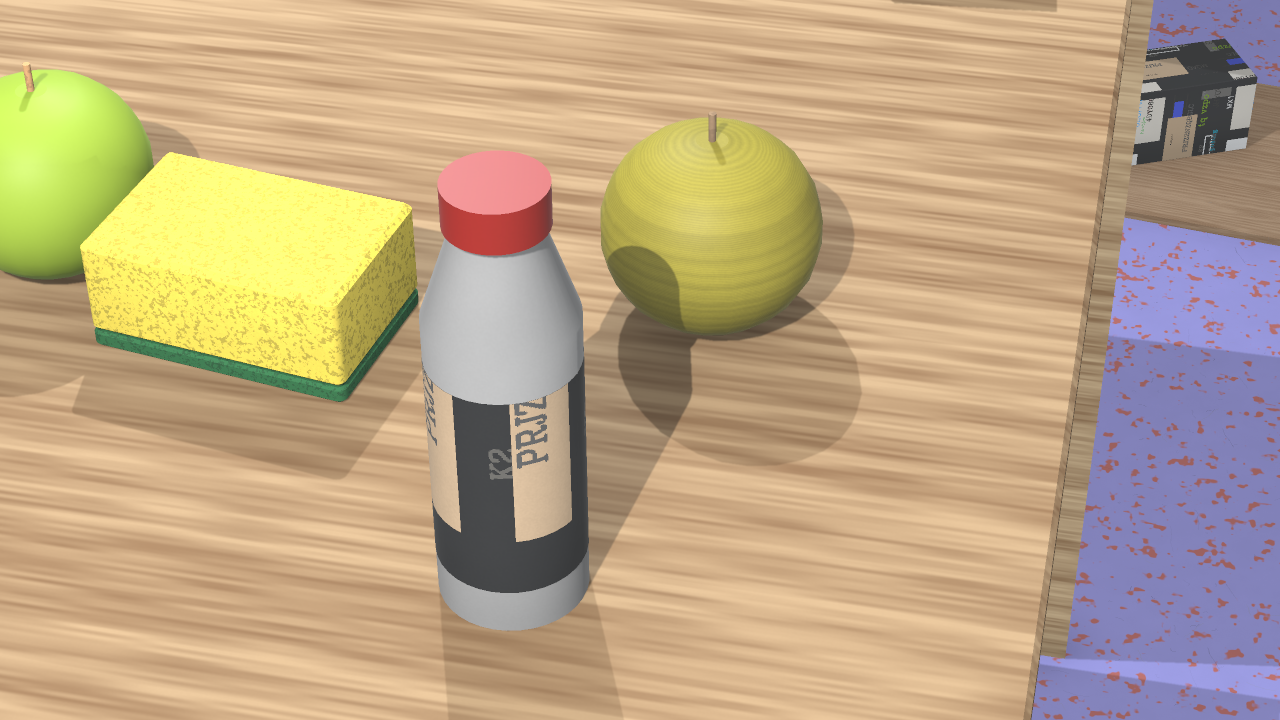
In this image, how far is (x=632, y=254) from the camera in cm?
82.0

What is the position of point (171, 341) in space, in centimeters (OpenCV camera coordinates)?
(-15.3, -0.6, 83.6)

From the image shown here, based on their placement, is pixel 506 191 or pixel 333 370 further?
pixel 333 370

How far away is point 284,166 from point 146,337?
0.118 meters

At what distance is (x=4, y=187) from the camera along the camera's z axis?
83.5 centimetres

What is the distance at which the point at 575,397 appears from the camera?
2.314 feet

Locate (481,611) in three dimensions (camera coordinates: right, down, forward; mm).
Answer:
(-46, 73, 741)

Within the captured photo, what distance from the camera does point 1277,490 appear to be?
6.318 ft

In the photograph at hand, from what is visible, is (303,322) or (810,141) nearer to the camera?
(303,322)

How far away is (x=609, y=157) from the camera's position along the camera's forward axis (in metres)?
0.937

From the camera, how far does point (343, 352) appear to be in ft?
2.674

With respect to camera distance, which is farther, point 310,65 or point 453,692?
point 310,65

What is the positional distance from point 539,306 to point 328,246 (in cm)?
16.2

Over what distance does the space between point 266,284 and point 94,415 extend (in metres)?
0.072

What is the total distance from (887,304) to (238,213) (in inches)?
8.60

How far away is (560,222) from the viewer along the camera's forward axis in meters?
0.905

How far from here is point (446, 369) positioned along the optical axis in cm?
69.0
